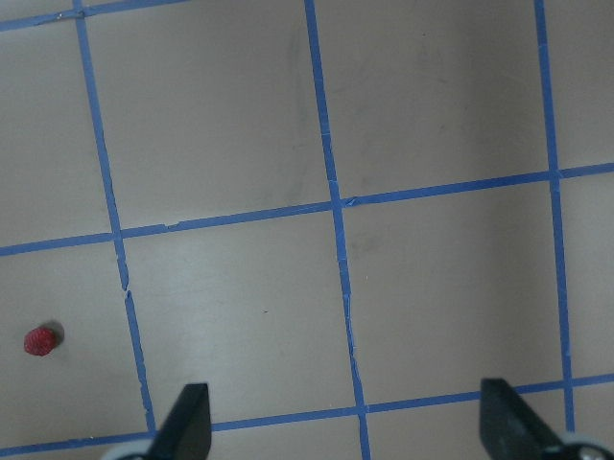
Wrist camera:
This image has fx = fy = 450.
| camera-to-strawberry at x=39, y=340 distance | 0.481 meters. |
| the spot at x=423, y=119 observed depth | 0.474 meters. |
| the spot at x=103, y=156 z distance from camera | 0.481 meters. |
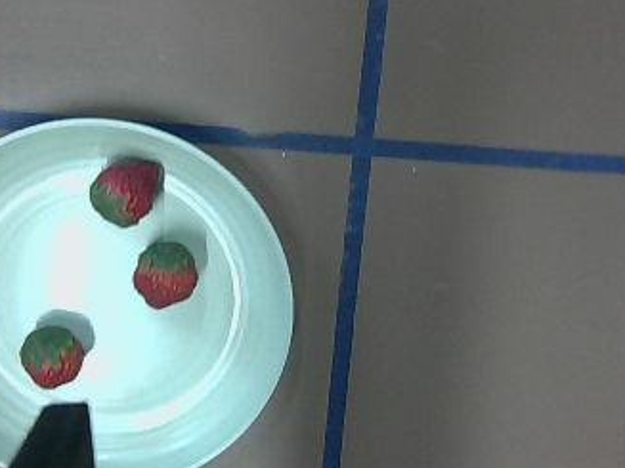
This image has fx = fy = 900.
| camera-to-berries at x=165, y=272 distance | 0.439 meters. |
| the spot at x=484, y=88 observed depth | 0.460 meters. |
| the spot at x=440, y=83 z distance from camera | 0.458 meters. |
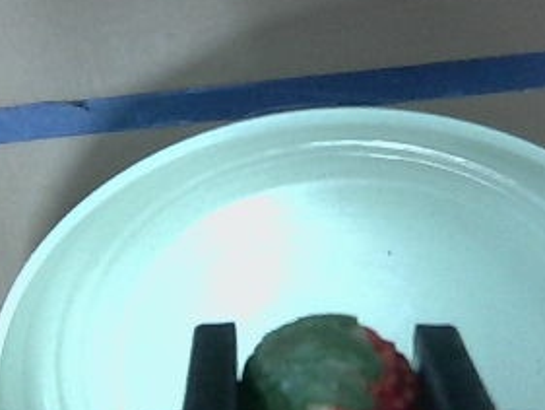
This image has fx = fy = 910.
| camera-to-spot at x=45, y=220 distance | 0.249 meters. |
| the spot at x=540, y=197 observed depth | 0.218 meters. |
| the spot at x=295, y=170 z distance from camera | 0.220 meters. |
